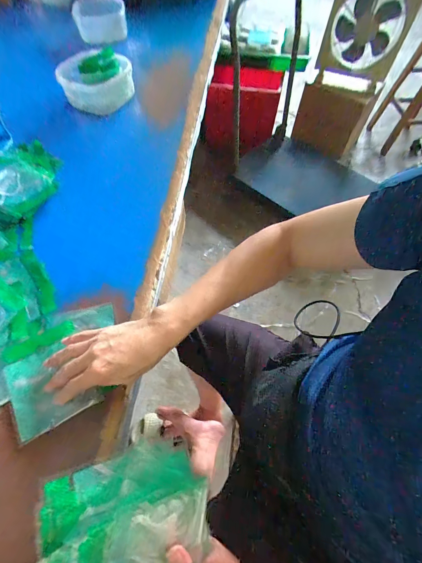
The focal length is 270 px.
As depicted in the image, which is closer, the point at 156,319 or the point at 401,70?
the point at 156,319

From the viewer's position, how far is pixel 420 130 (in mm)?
1441

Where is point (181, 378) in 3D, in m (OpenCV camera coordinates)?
(-0.118, 0.387, 1.091)

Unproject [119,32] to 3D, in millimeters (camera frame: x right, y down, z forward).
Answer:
(-337, -916, 1010)

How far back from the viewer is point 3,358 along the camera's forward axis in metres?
0.389

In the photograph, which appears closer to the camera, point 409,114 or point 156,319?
point 156,319

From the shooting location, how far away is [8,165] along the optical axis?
0.569m

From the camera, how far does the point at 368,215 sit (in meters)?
0.292

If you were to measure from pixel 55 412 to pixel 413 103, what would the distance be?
5.961 feet

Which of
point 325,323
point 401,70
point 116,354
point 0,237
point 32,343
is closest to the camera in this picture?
point 116,354

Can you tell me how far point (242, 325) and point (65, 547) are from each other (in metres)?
0.482

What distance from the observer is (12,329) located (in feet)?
1.348

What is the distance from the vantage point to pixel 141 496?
28.7 cm

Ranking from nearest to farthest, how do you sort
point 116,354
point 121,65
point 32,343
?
point 116,354, point 32,343, point 121,65

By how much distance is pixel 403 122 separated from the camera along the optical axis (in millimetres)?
1380

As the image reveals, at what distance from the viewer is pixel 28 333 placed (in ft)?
1.349

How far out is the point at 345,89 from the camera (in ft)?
4.490

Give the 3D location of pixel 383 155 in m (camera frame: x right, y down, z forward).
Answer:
(1.020, -0.749, 1.628)

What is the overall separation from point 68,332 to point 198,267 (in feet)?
2.893

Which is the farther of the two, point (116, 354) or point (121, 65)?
point (121, 65)

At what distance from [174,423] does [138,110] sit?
920 millimetres

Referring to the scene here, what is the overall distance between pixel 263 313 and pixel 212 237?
47.8cm

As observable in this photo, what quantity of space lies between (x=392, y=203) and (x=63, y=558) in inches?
18.03
